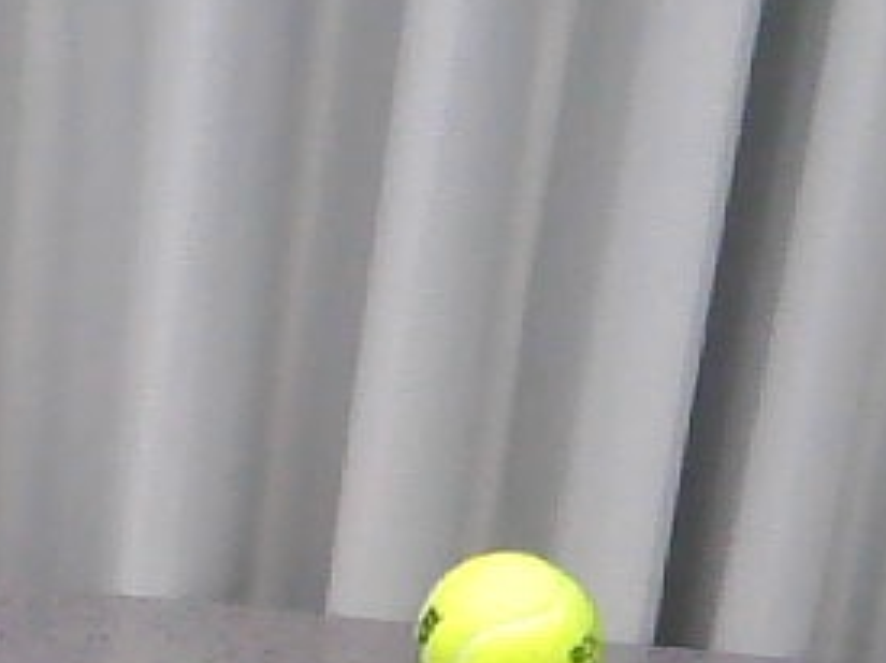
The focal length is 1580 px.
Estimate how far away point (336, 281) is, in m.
0.687
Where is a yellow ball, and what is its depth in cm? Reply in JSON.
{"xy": [510, 635], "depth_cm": 55.2}
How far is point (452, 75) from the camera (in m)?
0.647
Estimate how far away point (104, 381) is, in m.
0.688
